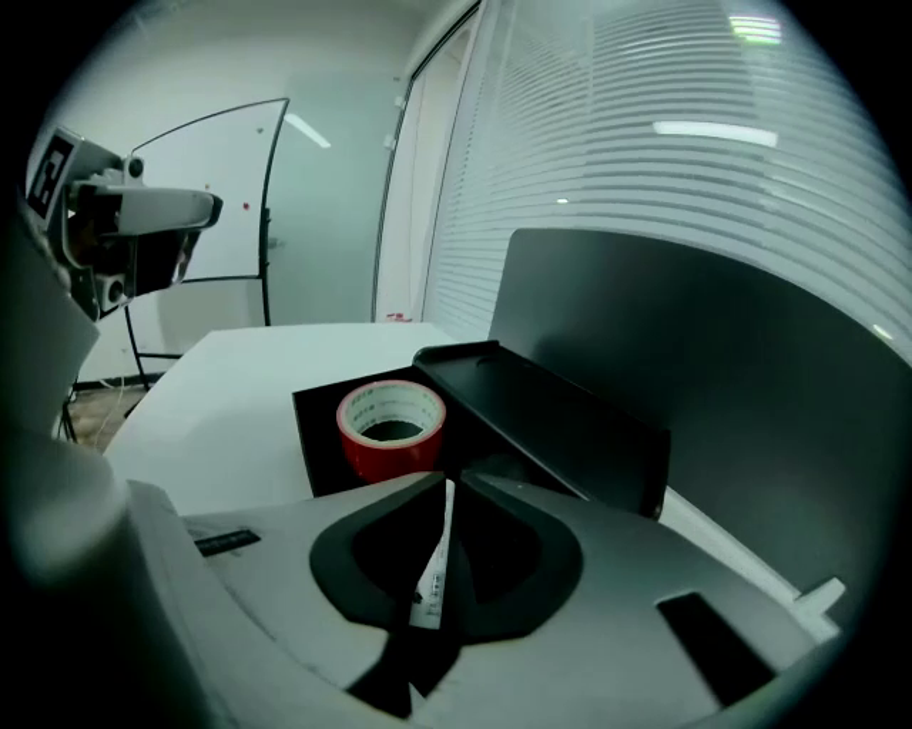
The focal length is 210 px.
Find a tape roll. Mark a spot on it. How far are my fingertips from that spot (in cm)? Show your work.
Where the fingertips would meet: pixel (441, 463), depth ≈ 10.7 cm
Tape roll: pixel (391, 422), depth ≈ 21.8 cm
Forward = object depth - fingertip depth = 21.8 - 10.7 = 11.1 cm
Right of the fingertips ≈ -6.0 cm
Down from the fingertips ≈ 1.0 cm
Straight-line distance = sqrt(forward^2 + right^2 + down^2) = sqrt(11.1^2 + (-6.0)^2 + 1.0^2) = 12.7 cm
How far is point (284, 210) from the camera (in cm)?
96.5
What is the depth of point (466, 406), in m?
0.17
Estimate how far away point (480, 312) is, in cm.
47.6
